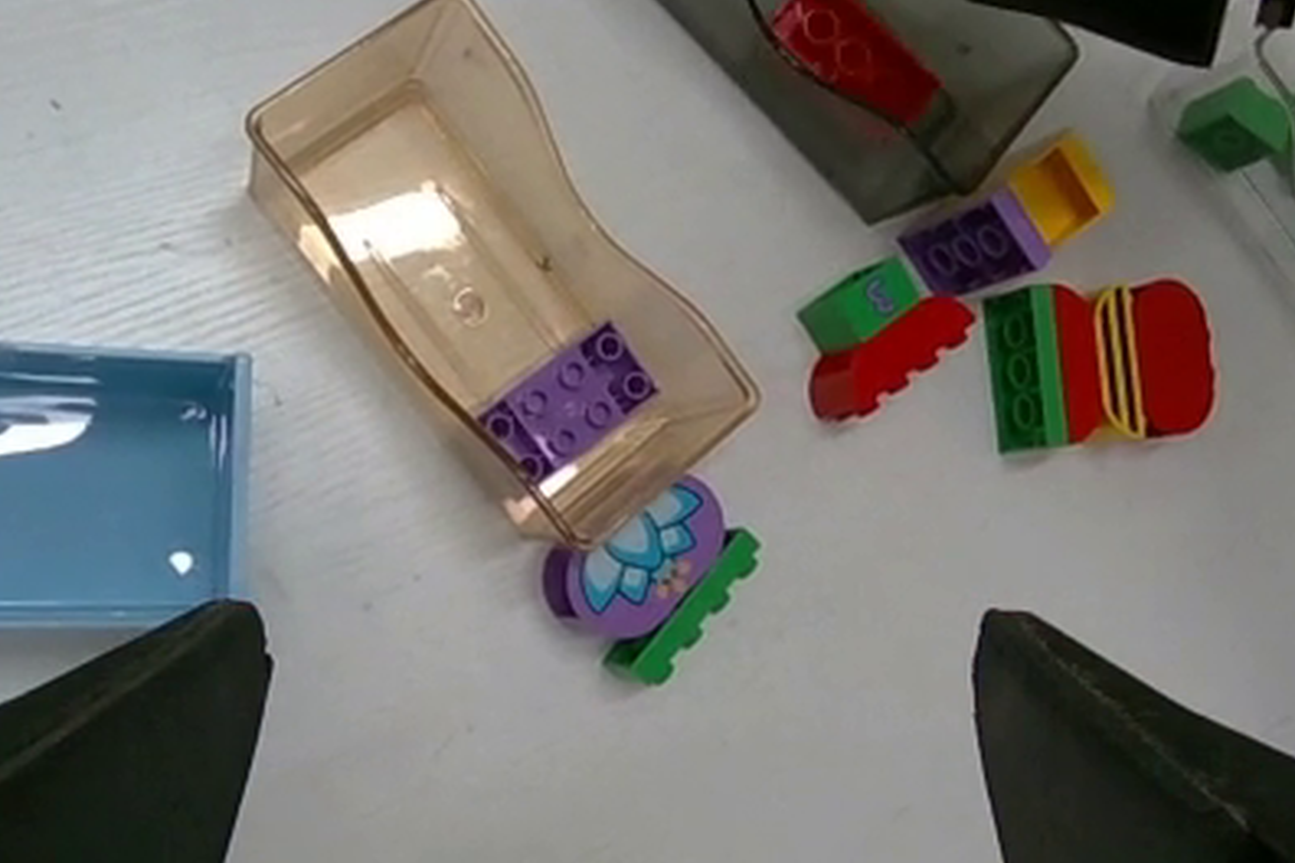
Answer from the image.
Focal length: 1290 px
> If a push sent the purple brick at column 593, row 384 sliding away from the green brick at column 1241, row 122, which direction would it head from the camera's viewpoint, right or left?
left
> To push the green brick at column 1241, row 122 toward the purple brick at column 593, row 384, which side of the green brick at column 1241, row 122 does my hand go on, right or left, from the camera's view?
right
